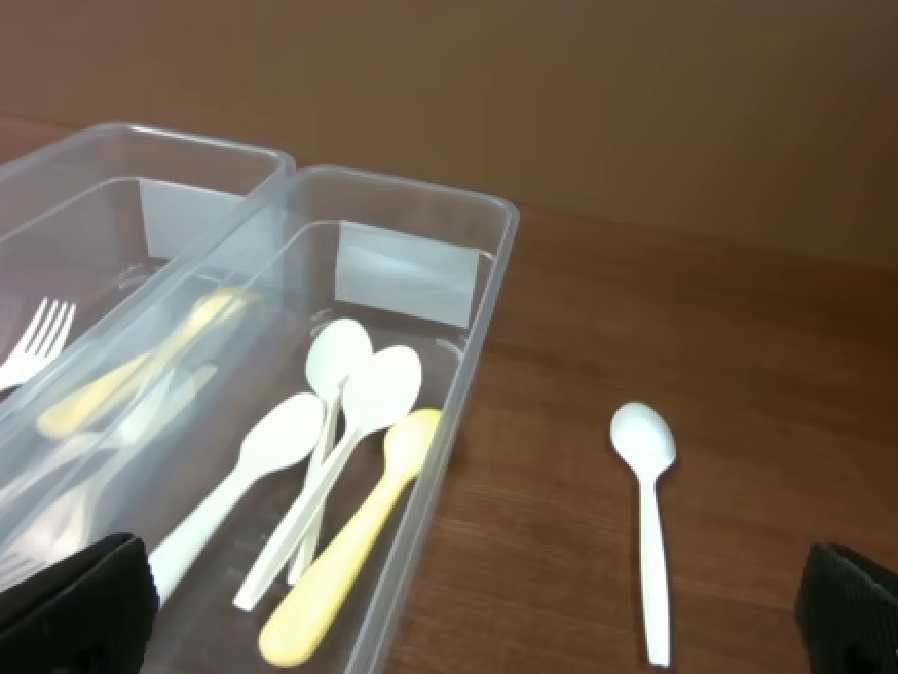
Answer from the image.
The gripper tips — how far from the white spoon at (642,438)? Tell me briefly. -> Something like 29.7 cm.
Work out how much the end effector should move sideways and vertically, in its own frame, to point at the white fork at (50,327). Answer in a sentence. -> The alignment correction needed for the white fork at (50,327) in the end effector's frame is 25.3 cm left and 9.2 cm down.
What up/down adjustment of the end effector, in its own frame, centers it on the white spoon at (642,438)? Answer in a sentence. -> The gripper's vertical error to the white spoon at (642,438), expressed in its own frame, is 14.2 cm down.
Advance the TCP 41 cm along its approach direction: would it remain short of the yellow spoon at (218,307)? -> nope
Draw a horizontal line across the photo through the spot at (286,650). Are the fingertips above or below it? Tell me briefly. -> In the photo, the fingertips are above the spot at (286,650).
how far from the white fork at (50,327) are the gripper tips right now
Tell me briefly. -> Roughly 39.0 cm.
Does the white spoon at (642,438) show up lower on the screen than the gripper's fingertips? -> Nope.
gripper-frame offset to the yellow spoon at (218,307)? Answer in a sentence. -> The gripper should go 14.4 cm left, 7.2 cm down and 26.7 cm forward.
